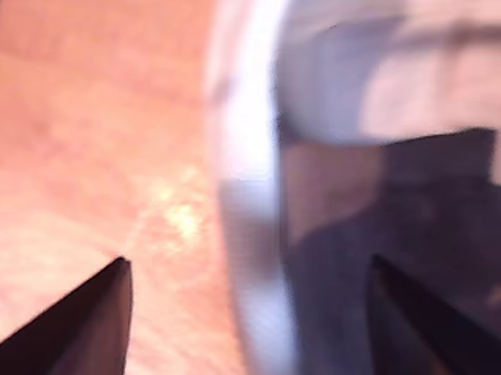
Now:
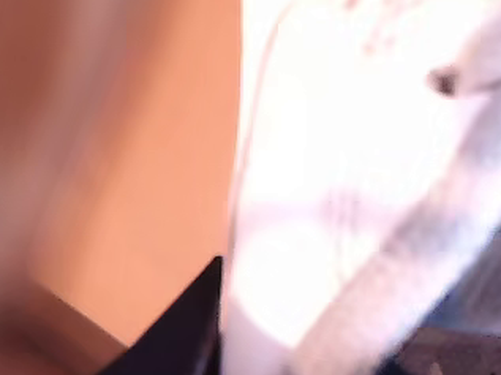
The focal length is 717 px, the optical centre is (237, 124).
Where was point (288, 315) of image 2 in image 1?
moved
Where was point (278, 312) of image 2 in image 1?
moved
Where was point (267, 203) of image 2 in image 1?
moved
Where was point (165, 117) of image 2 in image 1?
out of view
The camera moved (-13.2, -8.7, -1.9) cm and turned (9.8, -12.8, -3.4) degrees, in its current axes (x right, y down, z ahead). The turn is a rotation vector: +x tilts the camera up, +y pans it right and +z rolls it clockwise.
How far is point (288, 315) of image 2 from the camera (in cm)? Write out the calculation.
Same point in image 1: it moved, so can't triangulate
Estimated depth ≈ 8.8 cm
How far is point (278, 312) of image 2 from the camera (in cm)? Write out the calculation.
Same point in image 1: it moved, so can't triangulate
Estimated depth ≈ 8.9 cm
